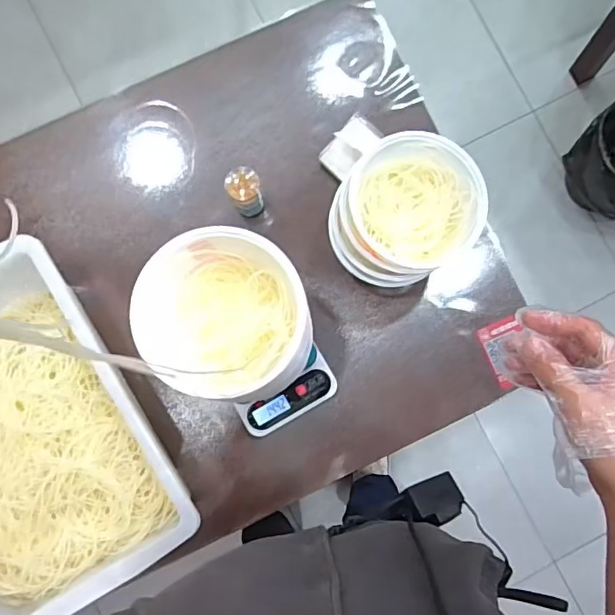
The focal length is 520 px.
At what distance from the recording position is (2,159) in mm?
843

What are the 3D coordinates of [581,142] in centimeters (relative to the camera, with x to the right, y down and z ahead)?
(71.6, -42.1, 137.3)

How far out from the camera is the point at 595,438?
357 millimetres

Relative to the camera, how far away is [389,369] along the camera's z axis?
0.776 m

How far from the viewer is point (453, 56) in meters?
1.711

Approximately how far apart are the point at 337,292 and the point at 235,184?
0.210 m

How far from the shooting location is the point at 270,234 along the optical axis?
826 mm

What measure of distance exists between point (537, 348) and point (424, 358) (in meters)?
0.376

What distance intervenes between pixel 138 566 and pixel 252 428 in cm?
22.5

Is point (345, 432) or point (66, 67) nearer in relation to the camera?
point (345, 432)

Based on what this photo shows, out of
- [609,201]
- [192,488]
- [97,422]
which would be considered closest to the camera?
[97,422]

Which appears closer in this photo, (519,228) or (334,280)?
(334,280)

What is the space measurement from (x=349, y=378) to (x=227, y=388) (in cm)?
29.5

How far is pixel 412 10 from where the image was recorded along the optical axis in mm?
1745

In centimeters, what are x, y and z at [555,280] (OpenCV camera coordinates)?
(73.9, -7.6, 152.5)

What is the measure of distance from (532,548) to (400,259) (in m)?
1.149

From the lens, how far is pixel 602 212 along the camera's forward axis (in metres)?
1.414

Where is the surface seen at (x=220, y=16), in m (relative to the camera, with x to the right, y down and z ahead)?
(-0.250, -0.847, 1.675)

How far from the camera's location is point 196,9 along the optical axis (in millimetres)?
1687

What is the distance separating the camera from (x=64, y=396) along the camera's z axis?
2.306ft

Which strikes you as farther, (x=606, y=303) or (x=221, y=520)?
(x=606, y=303)

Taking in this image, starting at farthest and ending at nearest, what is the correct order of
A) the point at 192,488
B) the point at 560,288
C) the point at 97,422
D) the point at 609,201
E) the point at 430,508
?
the point at 560,288
the point at 609,201
the point at 192,488
the point at 97,422
the point at 430,508

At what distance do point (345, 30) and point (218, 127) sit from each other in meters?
0.268
